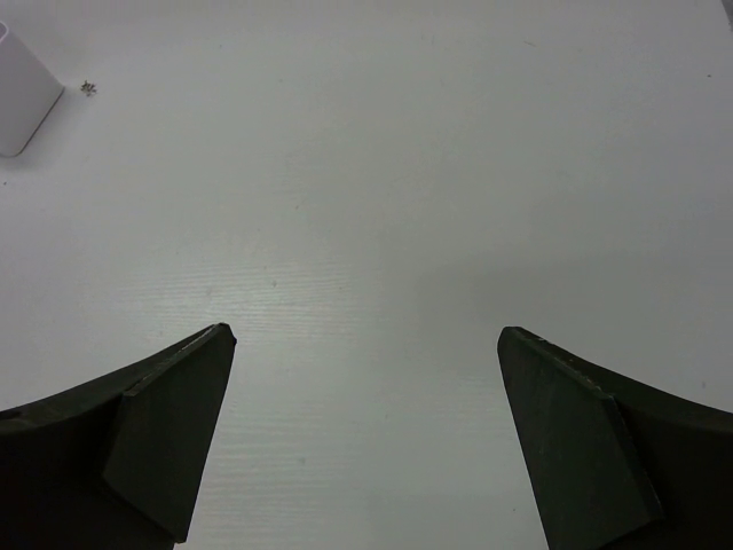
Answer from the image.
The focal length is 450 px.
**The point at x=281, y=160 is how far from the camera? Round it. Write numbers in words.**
Thirty-nine centimetres

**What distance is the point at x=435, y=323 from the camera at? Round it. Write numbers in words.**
Thirty-two centimetres

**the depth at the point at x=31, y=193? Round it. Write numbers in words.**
Forty-one centimetres

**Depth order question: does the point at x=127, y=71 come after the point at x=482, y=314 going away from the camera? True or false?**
True

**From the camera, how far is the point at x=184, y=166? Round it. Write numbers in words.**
Forty centimetres

